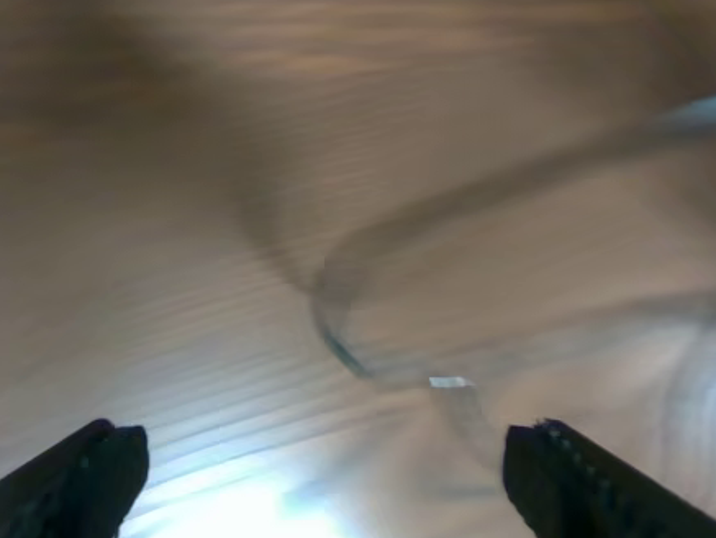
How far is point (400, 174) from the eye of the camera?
0.949 ft

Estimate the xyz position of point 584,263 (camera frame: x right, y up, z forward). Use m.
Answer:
(0.139, 0.004, 0.336)

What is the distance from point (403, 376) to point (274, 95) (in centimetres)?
15.9

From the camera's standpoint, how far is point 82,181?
0.228m

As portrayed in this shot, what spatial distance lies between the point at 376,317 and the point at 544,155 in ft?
0.486

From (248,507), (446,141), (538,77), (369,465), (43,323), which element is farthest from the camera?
(538,77)

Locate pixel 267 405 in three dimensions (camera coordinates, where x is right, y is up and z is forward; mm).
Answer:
(-44, -66, 256)

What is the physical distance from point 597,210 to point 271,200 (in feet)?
0.687

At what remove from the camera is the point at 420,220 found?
0.960 ft

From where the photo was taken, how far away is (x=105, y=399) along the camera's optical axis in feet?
0.747

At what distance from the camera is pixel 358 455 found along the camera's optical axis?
27.2 centimetres

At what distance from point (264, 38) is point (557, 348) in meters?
0.241

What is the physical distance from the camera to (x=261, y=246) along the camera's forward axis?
10.15 inches

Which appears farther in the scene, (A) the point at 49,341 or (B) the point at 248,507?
(B) the point at 248,507

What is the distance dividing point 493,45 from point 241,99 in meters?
0.157

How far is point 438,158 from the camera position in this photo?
29.9cm

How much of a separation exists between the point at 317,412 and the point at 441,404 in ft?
0.233

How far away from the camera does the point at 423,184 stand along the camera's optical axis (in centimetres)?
29.5

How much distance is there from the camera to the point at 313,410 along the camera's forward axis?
26.4 centimetres

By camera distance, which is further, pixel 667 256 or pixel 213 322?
pixel 667 256

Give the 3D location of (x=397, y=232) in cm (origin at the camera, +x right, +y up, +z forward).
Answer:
(2.1, 2.0, 28.7)

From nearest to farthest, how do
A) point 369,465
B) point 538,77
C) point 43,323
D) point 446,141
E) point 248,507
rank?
1. point 43,323
2. point 248,507
3. point 369,465
4. point 446,141
5. point 538,77
